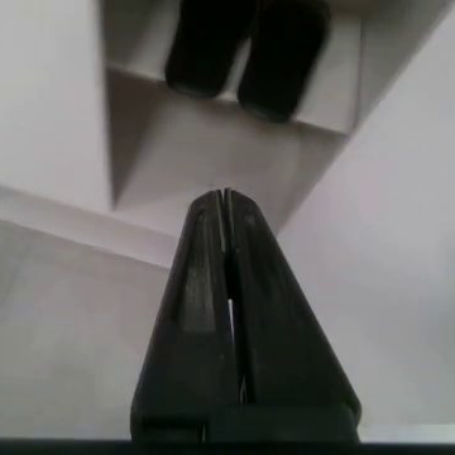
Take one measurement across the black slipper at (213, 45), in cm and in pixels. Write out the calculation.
Actual span ≈ 8.5 cm
Edge pixels: (175, 37), (237, 51)
Span in the image = √((237 − 175)² + (51 − 37)²) = 64 px
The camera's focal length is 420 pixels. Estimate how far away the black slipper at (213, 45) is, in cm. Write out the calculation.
Depth = focal length × actual span ÷ span in the image = 420 × 8.5 ÷ 64 = 55.8 cm
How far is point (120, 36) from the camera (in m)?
0.588
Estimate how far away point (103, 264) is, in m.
0.864
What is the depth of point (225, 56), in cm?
55.5
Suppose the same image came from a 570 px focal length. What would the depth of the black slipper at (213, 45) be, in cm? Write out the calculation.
Depth = focal length × actual span ÷ span in the image = 570 × 8.5 ÷ 64 = 75.7 cm
